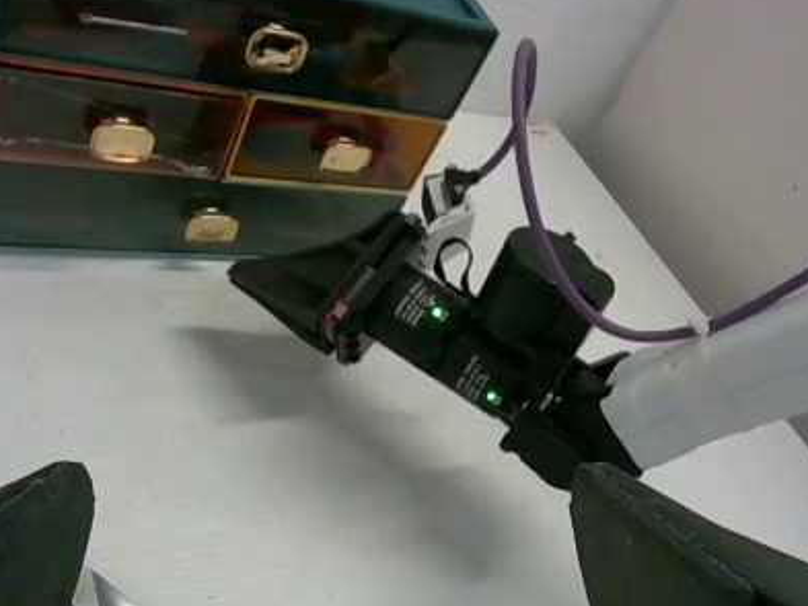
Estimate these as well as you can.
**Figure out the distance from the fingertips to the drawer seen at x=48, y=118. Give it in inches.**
It's 16.8 in.

